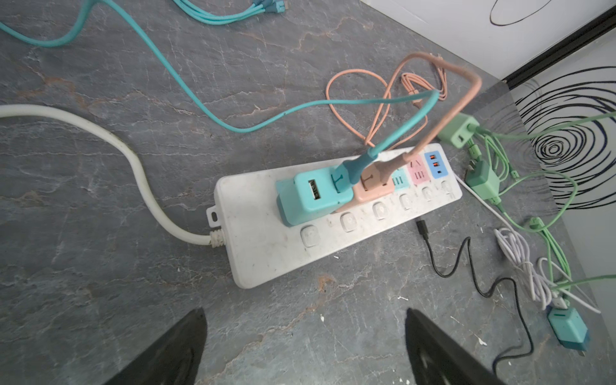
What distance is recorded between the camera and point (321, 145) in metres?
0.249

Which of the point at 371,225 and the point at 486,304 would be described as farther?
the point at 486,304

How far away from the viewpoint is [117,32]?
18.8 centimetres

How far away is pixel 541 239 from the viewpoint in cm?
41.7

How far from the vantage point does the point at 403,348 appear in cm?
21.8

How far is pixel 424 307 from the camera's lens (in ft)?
0.804

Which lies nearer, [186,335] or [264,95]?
[186,335]

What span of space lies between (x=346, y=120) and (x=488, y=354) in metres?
0.325

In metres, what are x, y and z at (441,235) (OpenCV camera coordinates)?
(0.186, 0.052, 0.295)

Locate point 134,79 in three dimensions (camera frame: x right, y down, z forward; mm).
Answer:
(-145, -91, 182)

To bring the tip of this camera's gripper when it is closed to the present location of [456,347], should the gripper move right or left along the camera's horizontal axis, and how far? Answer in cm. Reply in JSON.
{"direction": "right", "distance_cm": 4.8}

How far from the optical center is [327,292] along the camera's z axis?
0.201m

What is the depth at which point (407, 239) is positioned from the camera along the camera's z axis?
0.868 feet

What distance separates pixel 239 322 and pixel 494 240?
0.400 metres

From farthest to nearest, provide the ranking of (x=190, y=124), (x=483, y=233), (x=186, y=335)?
(x=483, y=233) > (x=190, y=124) > (x=186, y=335)

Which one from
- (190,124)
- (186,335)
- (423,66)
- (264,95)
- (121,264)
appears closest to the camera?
(186,335)

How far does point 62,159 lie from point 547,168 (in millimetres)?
897

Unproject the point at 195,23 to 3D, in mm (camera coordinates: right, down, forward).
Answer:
(-115, -167, 224)

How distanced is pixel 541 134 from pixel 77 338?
0.918 m

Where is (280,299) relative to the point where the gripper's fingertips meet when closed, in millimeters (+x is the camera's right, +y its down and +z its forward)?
(-22, 33, 86)

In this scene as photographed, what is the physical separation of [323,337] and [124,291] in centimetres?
15.3

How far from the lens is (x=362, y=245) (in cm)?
23.3

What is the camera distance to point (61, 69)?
162mm

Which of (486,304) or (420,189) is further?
(486,304)

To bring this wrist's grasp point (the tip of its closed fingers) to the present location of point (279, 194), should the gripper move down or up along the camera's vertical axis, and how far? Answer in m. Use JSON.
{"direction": "up", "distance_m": 0.050}

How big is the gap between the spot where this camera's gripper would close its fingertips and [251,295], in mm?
93
